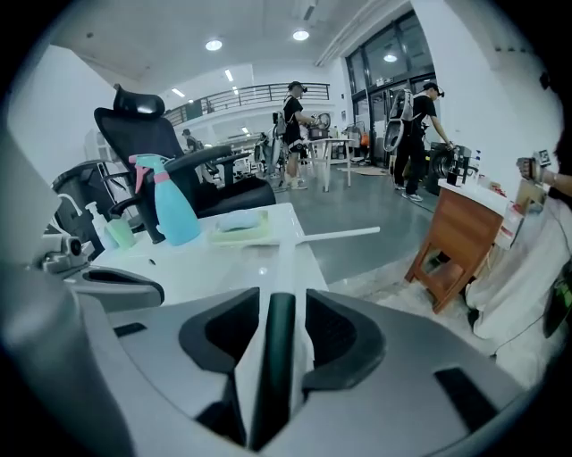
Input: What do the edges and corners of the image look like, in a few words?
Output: Dark, with a rounded fisheye vignette
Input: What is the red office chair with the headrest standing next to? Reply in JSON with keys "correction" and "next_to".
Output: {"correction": "the office chair is black, not red", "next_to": "a white table"}
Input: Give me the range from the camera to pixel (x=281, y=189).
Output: Seen from the camera, pixel (x=281, y=189) lies at a depth of 238.0 cm.
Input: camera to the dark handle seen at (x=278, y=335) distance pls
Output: Along the camera's viewing axis, the dark handle seen at (x=278, y=335) is 7.4 cm out.
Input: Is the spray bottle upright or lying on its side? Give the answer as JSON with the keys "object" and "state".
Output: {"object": "spray bottle", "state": "upright"}
